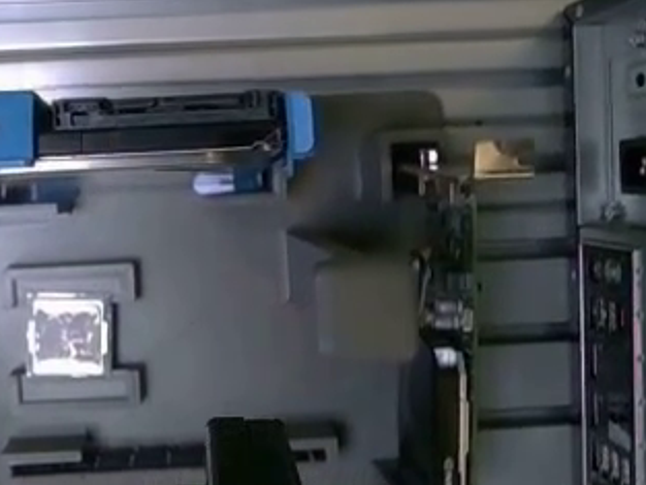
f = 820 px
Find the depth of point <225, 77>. 14.5 inches.
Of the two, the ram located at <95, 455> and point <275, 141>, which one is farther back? The ram located at <95, 455>.
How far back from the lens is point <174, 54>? 14.3 inches.
